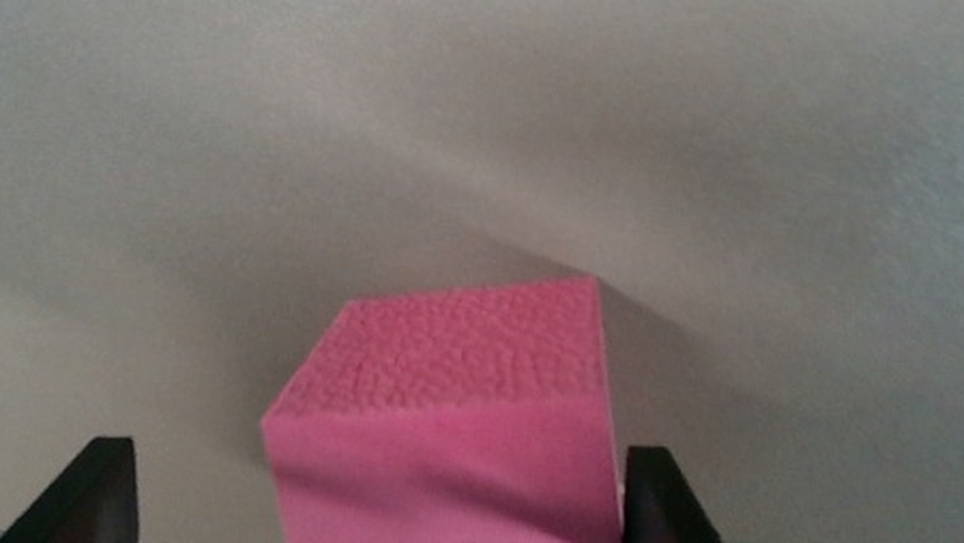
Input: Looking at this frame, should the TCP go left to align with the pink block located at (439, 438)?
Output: no
